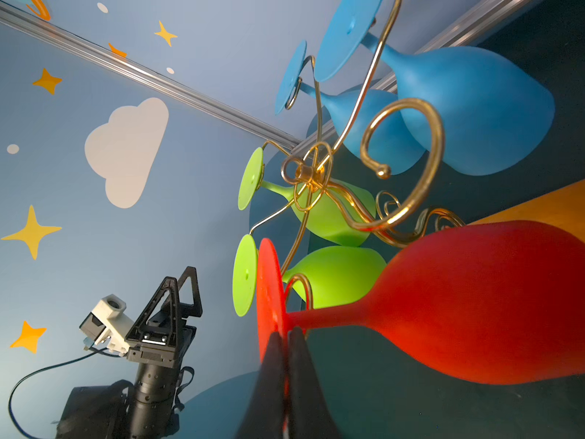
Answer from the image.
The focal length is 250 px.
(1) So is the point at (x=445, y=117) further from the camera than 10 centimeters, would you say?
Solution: Yes
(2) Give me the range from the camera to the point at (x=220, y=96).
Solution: 70.6 centimeters
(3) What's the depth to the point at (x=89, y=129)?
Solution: 60.6 centimeters
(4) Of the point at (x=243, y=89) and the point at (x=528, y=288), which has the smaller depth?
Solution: The point at (x=528, y=288)
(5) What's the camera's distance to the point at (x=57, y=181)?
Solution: 56.7 centimeters
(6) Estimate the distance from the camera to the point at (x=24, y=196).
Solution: 53.7 centimeters
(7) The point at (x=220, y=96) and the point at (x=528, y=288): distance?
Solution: 76.9 centimeters
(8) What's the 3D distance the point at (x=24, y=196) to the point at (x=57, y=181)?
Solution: 6.7 centimeters
